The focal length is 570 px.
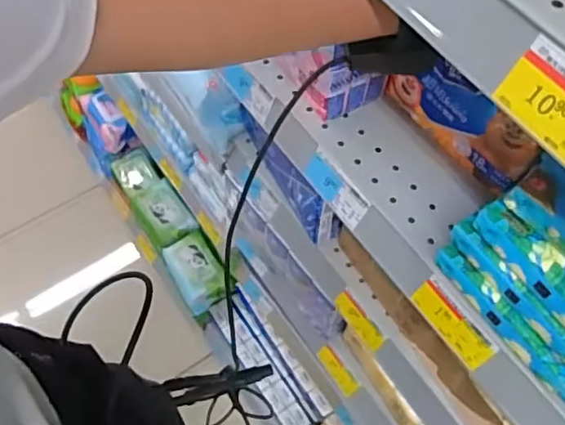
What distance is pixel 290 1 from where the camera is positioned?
35.3cm

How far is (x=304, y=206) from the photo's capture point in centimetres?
71.0

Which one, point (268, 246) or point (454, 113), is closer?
point (454, 113)

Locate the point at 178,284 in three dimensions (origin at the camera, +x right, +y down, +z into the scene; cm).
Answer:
(-21.9, 15.0, 120.8)

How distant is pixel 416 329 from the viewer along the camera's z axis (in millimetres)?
630

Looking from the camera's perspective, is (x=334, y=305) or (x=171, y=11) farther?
(x=334, y=305)

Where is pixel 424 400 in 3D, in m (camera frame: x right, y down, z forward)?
(0.172, 0.227, 0.697)

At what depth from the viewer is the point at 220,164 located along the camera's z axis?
0.854 m

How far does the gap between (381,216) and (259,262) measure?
0.447 metres

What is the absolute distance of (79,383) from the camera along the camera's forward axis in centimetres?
43.2

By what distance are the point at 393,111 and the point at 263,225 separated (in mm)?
299

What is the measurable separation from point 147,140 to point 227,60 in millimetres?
905

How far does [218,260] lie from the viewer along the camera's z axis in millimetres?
1220

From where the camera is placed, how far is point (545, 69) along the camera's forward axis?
28.7 centimetres

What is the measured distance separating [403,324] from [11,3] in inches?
20.15

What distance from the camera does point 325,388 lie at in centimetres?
106.8

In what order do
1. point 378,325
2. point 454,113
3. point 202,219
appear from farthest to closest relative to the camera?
point 202,219, point 378,325, point 454,113

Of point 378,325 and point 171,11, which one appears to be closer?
point 171,11

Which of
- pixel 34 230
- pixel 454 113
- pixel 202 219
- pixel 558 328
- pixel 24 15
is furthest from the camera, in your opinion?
pixel 34 230

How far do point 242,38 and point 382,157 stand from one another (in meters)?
0.228

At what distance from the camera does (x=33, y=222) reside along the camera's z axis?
155.1cm

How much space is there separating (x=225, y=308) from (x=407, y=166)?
2.591 ft

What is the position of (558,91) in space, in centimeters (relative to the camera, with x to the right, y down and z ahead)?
(13.6, -6.0, 28.5)
